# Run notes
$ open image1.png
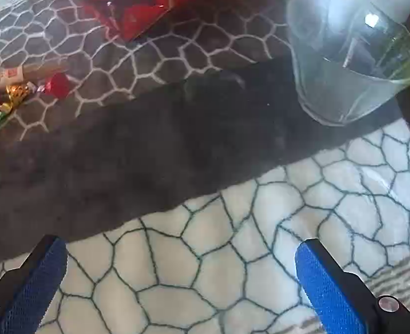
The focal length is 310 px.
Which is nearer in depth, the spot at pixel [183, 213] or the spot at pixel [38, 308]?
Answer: the spot at pixel [38, 308]
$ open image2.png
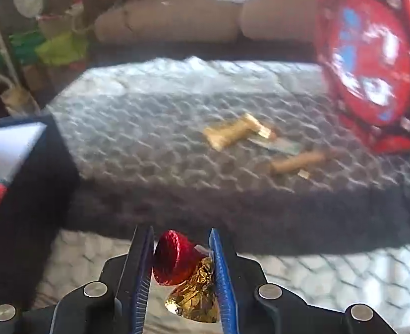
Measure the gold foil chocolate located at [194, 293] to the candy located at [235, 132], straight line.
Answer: 36.8 centimetres
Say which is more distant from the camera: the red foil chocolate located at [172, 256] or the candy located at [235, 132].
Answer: the candy
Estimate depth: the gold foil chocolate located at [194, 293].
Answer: 10.7 centimetres
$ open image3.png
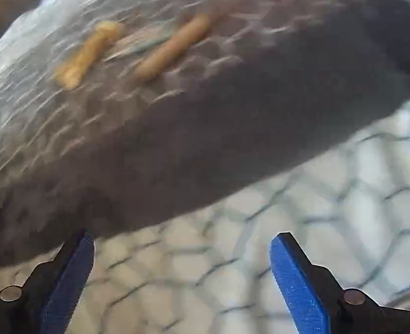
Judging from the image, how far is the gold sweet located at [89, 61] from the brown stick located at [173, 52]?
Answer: 10.6 centimetres
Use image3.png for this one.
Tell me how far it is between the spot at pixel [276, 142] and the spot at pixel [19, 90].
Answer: 35.4 centimetres
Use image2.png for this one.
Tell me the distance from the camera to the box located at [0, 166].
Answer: 42.8 centimetres
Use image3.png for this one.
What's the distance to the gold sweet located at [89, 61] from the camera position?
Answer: 29.0 centimetres
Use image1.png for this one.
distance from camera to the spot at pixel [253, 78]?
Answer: 23.5 centimetres
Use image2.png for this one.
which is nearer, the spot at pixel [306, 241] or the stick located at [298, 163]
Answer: the spot at pixel [306, 241]
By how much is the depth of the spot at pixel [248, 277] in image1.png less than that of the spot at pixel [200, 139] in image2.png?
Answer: 30.5 centimetres
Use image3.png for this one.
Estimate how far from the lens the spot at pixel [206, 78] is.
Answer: 23.0 centimetres
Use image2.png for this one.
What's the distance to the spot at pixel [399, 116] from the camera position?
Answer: 32.9 centimetres
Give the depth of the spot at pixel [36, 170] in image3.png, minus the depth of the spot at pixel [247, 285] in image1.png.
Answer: 10.5 centimetres
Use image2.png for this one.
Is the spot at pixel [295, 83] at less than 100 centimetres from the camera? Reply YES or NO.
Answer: YES
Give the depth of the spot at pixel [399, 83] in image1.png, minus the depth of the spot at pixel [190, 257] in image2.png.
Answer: 2.8 centimetres
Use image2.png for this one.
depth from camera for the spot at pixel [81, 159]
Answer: 46.8 centimetres
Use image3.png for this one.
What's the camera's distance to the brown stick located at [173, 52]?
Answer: 24.4 centimetres
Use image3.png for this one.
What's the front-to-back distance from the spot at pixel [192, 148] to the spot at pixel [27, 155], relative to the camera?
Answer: 7.9 centimetres
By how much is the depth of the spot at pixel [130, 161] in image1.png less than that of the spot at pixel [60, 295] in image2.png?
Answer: 9.1 centimetres
